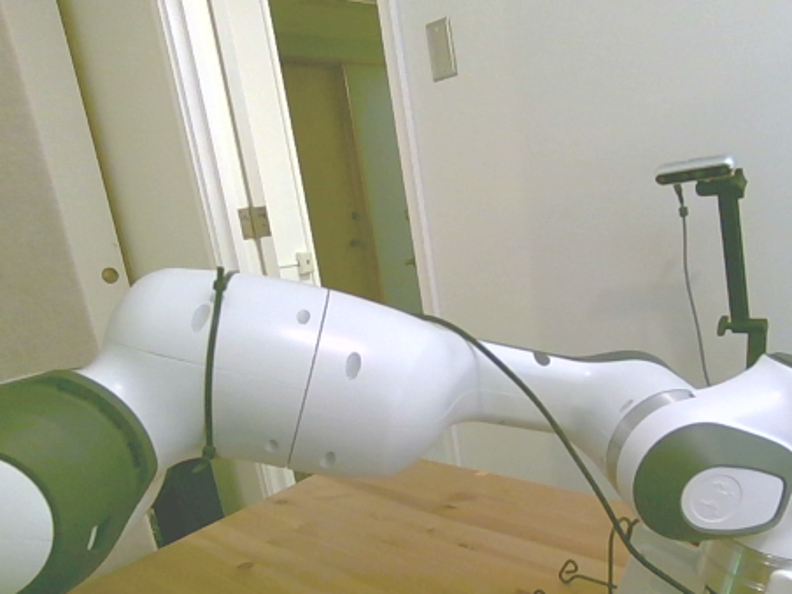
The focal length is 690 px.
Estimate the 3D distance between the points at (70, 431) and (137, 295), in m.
0.083
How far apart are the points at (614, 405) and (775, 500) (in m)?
0.122
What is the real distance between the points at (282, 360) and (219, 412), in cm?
4.3
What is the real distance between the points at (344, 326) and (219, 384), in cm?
7.0
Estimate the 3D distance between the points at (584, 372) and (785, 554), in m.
0.190
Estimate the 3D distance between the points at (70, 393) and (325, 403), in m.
0.117
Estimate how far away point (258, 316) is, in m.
0.363
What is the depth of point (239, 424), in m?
0.363
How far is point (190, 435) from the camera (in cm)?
36.3
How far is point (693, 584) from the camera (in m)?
0.546
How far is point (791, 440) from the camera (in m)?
0.451
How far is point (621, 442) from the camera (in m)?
0.467
